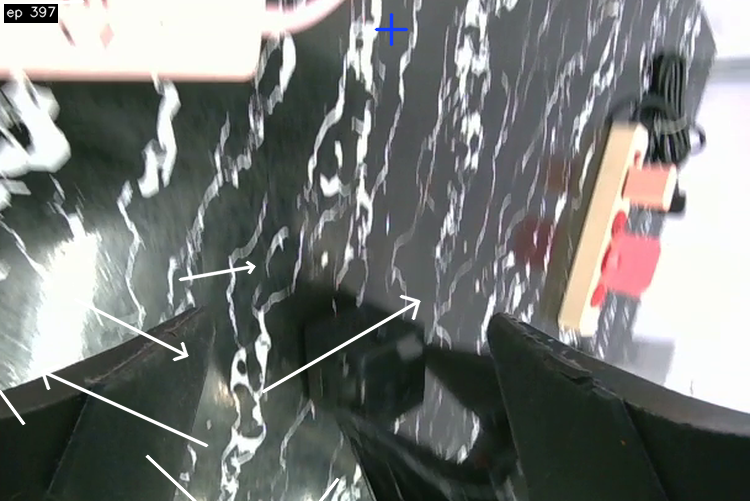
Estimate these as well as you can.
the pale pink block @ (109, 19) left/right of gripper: left
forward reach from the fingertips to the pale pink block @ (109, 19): 101 mm
